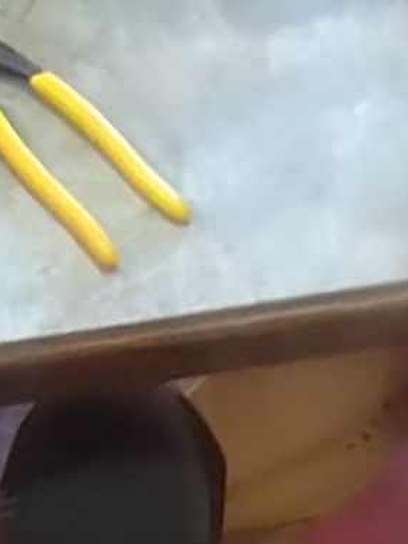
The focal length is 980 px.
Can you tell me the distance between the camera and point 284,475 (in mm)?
1052

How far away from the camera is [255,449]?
1.05 m

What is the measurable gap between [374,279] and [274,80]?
0.391 feet

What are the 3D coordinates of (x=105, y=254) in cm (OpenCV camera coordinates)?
(-4.3, -0.8, 43.0)

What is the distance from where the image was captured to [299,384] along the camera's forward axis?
41.13 inches

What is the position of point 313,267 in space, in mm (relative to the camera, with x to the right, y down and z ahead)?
(47, -2, 432)

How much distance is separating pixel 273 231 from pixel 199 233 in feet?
0.11

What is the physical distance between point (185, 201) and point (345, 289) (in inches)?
3.17

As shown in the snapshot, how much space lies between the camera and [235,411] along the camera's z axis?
105.8 cm

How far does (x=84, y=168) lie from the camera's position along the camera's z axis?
46.4 cm

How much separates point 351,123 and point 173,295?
0.13 meters

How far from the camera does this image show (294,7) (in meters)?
0.52

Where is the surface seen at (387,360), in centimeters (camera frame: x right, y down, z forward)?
(18.8, 9.2, 103.6)

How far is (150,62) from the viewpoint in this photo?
0.50 m

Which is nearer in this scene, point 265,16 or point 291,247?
point 291,247

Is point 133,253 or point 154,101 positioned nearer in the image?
point 133,253

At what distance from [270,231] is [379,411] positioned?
0.64 m

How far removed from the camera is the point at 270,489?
105.5cm

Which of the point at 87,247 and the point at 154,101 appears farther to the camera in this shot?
the point at 154,101

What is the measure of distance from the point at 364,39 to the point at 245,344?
170mm

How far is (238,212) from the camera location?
0.45m
